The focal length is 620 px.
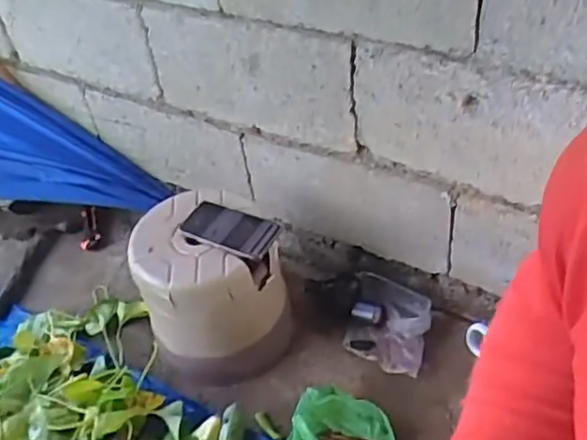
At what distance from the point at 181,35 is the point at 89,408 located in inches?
24.72

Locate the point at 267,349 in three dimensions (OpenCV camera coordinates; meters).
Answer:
(-0.046, 0.229, 1.101)

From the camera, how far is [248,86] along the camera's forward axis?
3.575 ft

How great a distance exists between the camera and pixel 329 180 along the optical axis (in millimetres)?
1123

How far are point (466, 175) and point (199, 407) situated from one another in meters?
0.569

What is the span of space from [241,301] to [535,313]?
0.581 m

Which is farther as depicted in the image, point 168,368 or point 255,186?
point 255,186

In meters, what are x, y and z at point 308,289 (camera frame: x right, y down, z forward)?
(0.029, 0.135, 1.201)

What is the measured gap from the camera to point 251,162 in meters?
1.172

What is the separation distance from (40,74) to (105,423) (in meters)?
0.770

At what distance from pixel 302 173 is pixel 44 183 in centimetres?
58.1

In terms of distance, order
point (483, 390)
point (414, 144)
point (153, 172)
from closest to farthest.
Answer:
point (483, 390), point (414, 144), point (153, 172)

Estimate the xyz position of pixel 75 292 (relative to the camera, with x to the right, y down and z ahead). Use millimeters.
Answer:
(-464, 155, 1348)

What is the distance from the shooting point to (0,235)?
142.0 centimetres

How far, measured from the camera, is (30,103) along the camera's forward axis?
4.511 feet

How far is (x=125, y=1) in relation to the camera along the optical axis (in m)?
1.075

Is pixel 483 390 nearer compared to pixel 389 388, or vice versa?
pixel 483 390

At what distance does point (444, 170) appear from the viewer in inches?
37.82

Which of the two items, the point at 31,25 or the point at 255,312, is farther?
the point at 31,25

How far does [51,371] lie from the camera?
1.059 metres

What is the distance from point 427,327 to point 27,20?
96.7 cm

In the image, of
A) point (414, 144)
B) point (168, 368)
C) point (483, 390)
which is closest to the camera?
point (483, 390)

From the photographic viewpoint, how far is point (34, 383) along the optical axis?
100.2 centimetres
